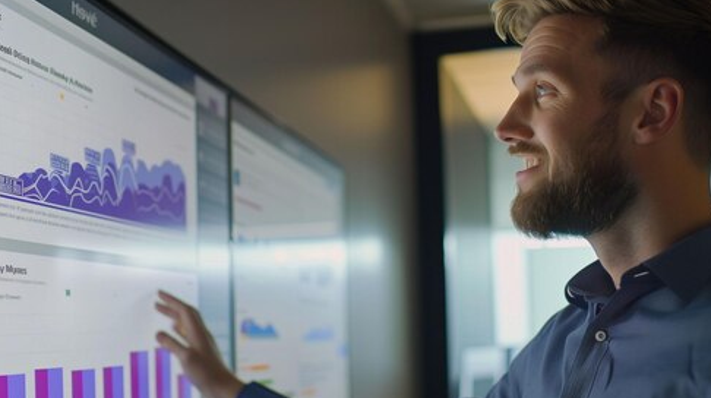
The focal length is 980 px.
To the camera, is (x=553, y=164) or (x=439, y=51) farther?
(x=439, y=51)

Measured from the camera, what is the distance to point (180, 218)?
1649 mm

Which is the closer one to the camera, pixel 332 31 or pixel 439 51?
pixel 332 31

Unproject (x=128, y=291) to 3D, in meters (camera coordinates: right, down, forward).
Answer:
(-0.34, 0.14, 1.47)

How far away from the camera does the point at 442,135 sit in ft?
12.4

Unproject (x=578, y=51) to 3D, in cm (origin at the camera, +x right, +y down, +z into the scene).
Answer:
(33, -22, 147)

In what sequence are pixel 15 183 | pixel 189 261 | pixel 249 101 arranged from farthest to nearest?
pixel 249 101 > pixel 189 261 > pixel 15 183

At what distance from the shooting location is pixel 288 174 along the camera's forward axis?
7.34 ft

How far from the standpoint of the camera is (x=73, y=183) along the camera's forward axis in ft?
4.36

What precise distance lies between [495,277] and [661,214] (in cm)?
235

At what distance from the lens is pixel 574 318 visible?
4.96 ft

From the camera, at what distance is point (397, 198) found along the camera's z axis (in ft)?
11.3

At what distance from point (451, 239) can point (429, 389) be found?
573mm

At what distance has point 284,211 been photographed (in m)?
2.19

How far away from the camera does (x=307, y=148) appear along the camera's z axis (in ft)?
7.82

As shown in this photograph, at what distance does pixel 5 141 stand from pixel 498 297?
9.03 feet

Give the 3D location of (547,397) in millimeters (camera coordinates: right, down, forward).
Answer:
(273, 282, 1389)

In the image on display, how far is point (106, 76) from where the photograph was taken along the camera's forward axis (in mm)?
1435

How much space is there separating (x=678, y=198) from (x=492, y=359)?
2501 millimetres

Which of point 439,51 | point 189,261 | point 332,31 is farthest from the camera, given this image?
point 439,51

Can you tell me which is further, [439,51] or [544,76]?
[439,51]

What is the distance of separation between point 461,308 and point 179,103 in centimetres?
229

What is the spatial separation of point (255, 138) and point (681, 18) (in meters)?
0.92
